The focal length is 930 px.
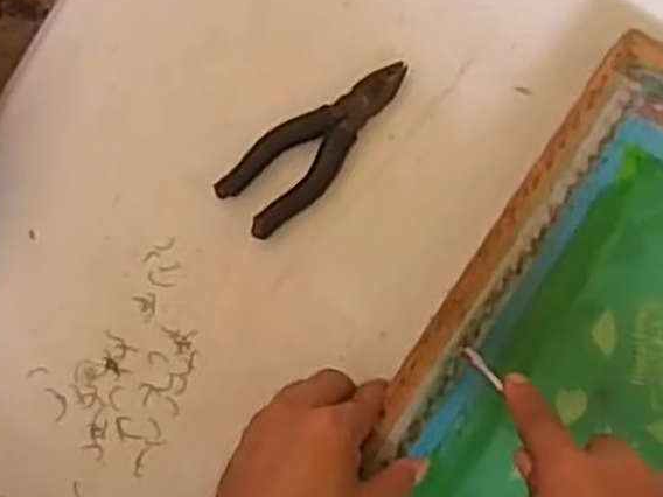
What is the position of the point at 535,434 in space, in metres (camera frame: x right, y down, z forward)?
(0.104, 0.097, 0.493)

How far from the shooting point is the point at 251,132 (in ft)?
1.992

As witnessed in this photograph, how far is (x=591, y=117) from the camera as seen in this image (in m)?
0.596

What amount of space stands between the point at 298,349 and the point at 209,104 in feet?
0.562

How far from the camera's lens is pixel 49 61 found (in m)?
0.612

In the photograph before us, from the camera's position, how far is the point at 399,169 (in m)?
0.615

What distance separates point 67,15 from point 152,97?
0.087 metres

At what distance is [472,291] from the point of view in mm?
571

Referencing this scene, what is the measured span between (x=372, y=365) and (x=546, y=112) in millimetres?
201

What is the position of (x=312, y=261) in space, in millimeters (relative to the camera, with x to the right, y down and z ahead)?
(-13, 9, 598)

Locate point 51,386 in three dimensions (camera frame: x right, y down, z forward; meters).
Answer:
(-0.175, 0.087, 0.566)

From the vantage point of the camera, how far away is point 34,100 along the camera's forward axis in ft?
1.985

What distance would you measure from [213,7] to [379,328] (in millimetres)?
241

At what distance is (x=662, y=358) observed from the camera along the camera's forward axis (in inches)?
23.68

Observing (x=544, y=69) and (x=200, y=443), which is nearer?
(x=200, y=443)

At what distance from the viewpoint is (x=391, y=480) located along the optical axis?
1.730 feet

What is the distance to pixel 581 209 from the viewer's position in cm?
61.6

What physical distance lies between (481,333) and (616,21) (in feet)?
0.760

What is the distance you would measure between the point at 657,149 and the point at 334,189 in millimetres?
210
